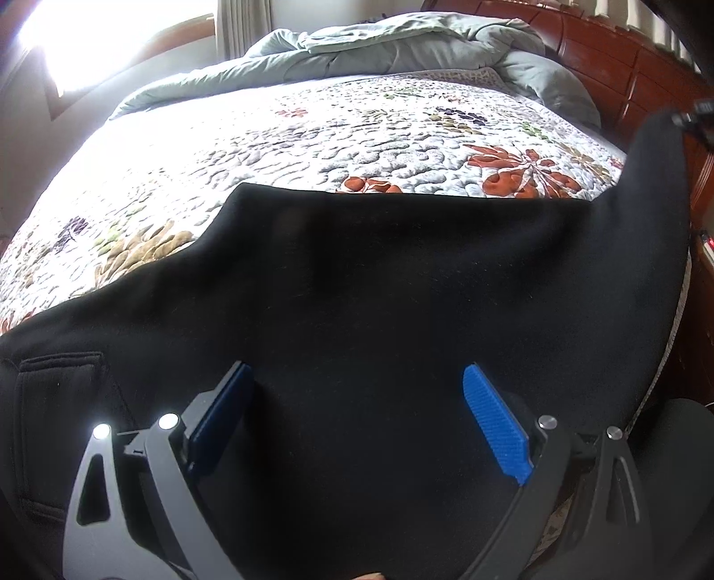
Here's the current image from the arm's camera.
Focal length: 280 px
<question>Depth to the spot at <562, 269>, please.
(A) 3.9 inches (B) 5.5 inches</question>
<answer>(B) 5.5 inches</answer>
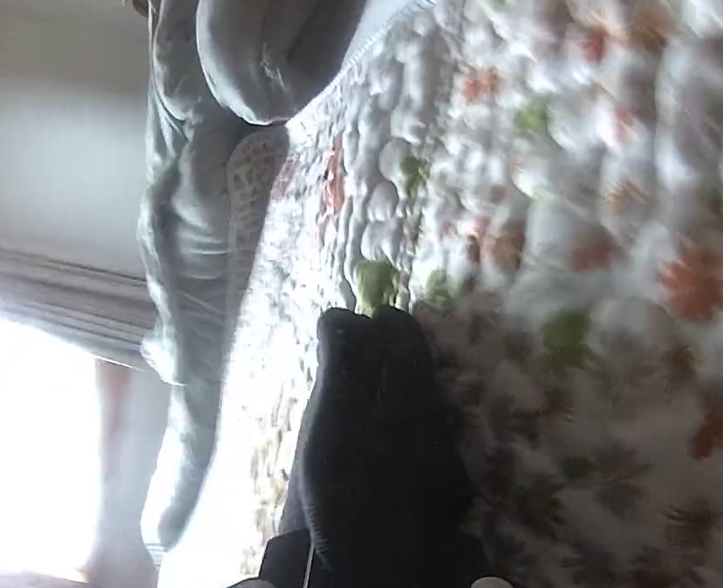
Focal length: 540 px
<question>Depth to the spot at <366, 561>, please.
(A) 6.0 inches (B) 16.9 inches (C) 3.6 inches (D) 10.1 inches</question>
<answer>(C) 3.6 inches</answer>
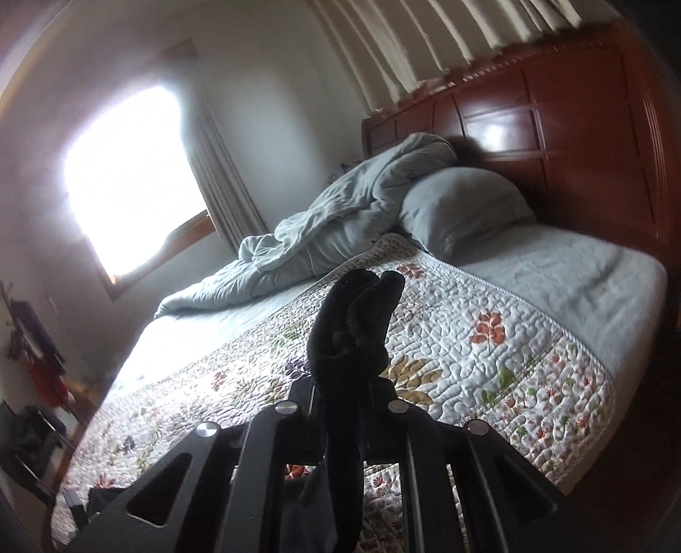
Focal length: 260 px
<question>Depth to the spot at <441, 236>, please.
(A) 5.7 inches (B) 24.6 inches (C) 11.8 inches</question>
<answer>(B) 24.6 inches</answer>
